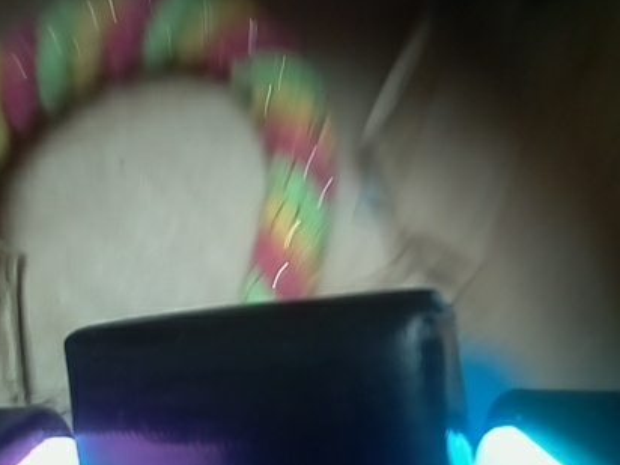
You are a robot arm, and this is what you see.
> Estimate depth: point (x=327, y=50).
14.1 centimetres
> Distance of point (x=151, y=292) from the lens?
12.4 centimetres
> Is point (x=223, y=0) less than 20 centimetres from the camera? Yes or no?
yes
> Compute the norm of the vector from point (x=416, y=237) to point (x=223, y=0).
7.9 centimetres
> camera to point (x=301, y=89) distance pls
12.6 centimetres
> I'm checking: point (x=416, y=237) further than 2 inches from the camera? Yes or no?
yes
